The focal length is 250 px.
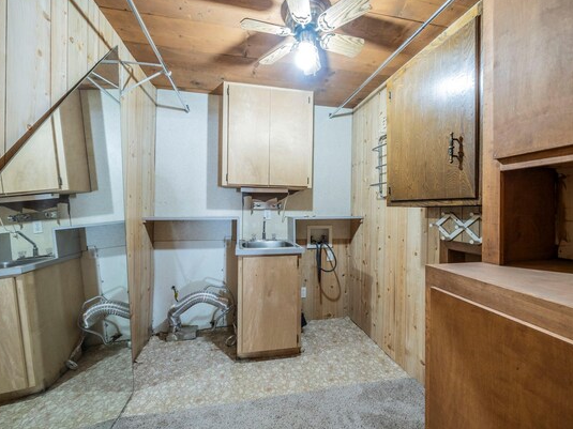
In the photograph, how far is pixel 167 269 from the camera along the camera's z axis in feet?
8.71

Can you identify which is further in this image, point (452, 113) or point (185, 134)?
point (185, 134)

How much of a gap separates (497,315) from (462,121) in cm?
80

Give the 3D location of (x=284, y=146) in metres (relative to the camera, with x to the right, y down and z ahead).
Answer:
(-0.01, -0.64, 2.35)

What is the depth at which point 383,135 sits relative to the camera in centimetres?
226

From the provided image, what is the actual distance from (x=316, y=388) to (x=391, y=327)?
81cm

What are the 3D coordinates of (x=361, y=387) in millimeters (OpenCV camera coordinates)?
(527, 1210, 1751)

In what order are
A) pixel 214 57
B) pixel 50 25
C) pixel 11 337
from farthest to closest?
pixel 214 57, pixel 50 25, pixel 11 337

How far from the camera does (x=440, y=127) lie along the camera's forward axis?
44.3 inches

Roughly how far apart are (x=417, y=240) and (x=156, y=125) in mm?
2649

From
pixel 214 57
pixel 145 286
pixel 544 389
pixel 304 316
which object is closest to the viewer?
pixel 544 389

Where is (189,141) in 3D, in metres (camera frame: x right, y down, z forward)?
(-1.02, -0.76, 2.67)

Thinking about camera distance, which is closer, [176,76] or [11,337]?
[11,337]

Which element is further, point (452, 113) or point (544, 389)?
point (452, 113)

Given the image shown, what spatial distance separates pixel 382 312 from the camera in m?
2.24

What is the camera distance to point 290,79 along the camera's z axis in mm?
2320

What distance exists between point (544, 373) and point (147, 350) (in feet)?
8.76

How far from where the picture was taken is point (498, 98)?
75 cm

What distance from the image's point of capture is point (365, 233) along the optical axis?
2609 mm

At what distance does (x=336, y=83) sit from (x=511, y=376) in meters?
2.41

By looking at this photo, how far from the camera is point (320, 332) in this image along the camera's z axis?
258 cm

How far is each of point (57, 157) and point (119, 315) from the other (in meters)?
1.01

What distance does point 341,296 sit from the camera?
294 cm
